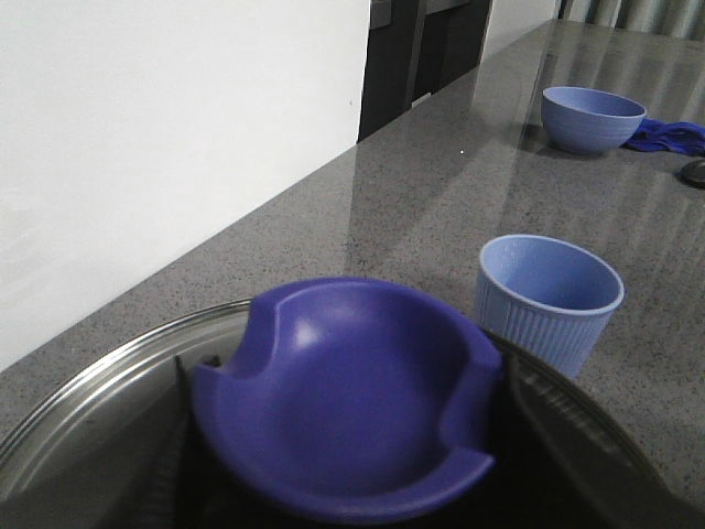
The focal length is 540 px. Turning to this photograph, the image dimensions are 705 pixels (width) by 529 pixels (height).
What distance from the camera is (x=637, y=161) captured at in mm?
751

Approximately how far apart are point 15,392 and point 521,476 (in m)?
0.337

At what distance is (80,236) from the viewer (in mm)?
362

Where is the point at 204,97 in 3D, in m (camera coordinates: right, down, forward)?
(-0.115, -0.112, 0.422)

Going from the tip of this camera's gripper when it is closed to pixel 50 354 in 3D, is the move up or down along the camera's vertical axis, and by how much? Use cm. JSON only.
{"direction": "down", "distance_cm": 4.1}

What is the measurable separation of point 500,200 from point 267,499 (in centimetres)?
57.5

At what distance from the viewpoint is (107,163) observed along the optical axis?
0.361 metres

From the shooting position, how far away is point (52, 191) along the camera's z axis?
1.086ft

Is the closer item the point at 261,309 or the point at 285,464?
the point at 285,464

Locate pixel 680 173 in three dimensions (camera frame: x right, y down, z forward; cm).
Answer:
(43.4, -9.1, 72.7)

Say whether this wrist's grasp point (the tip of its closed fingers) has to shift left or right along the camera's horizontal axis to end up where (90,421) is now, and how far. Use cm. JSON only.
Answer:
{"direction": "left", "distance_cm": 3.8}

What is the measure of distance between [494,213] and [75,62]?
1.378 feet

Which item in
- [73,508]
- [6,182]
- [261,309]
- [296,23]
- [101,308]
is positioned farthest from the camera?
[296,23]

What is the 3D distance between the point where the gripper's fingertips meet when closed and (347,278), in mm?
25

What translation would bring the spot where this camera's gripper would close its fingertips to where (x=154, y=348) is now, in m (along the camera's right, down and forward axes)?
(-0.067, 0.003, 0.068)

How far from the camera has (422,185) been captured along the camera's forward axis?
24.80 inches

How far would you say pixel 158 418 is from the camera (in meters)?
0.091

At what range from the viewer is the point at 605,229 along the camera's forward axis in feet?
1.896

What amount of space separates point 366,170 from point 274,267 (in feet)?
0.747

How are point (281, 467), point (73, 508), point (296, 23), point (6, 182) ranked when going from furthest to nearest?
1. point (296, 23)
2. point (6, 182)
3. point (281, 467)
4. point (73, 508)

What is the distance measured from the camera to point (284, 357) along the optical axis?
0.106 meters

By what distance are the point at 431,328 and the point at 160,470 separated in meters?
0.056

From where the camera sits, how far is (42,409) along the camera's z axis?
0.496 ft

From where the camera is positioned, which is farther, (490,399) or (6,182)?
(6,182)

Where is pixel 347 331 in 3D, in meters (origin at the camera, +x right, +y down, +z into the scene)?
(-0.001, 0.019, 0.114)

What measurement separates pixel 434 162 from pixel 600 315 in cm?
43.2
